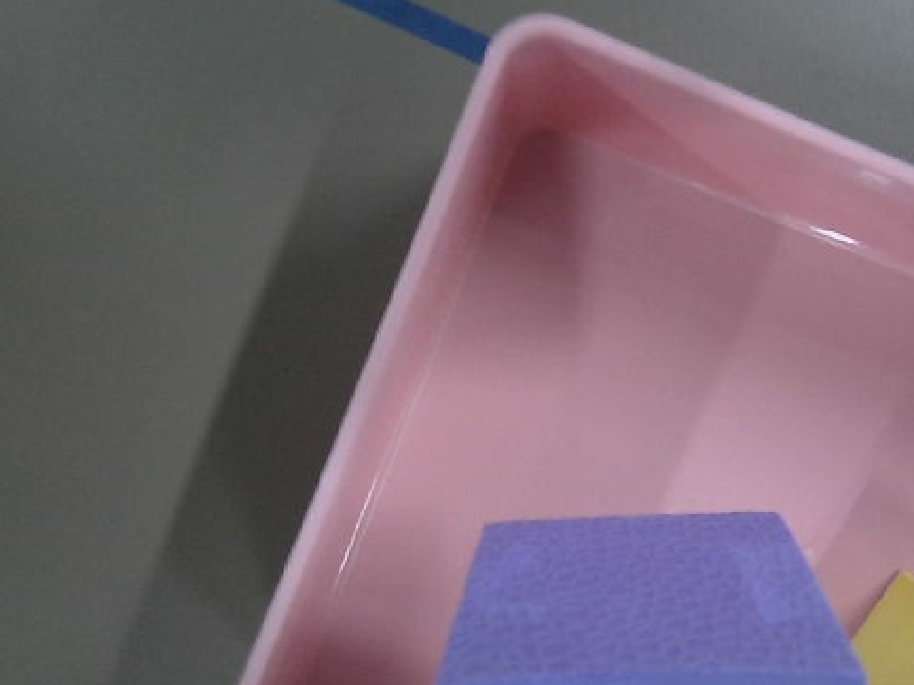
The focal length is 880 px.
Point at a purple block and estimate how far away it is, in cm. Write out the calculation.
Location: (632, 627)
Edge pixels: (454, 626), (839, 626)
Span in pixels = 839 − 454 = 385 px
Physical span ≈ 5.1 cm
Depth = focal length × physical span ÷ span in pixels = 880 × 5.1 ÷ 385 = 11.7 cm
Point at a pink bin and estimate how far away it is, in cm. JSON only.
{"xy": [676, 298], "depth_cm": 30.8}
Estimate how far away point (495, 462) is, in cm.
30.6
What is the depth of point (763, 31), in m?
0.308
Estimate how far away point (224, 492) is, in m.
0.301
